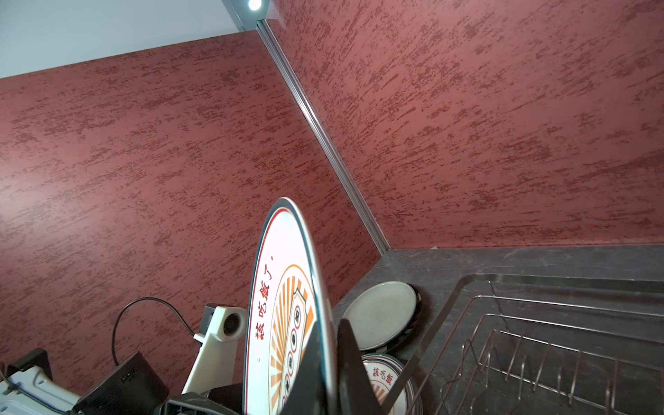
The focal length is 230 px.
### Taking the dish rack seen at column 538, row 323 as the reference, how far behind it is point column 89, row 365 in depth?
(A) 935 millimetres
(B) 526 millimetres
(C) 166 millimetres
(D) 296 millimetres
C

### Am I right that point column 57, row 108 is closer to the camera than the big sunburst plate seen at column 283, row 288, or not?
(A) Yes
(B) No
B

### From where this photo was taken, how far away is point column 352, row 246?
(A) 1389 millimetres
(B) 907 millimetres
B

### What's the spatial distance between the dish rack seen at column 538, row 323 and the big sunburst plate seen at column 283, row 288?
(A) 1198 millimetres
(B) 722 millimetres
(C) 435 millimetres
C

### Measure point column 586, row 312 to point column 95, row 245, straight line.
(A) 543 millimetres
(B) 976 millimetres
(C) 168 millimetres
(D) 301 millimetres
B

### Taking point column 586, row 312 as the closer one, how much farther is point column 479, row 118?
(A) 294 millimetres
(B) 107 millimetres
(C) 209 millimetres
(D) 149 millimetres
D

